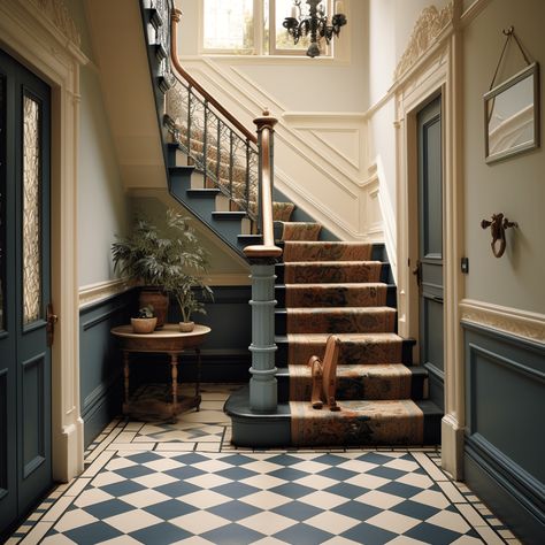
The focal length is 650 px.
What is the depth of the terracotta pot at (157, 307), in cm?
517.6
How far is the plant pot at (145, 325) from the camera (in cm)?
479.7
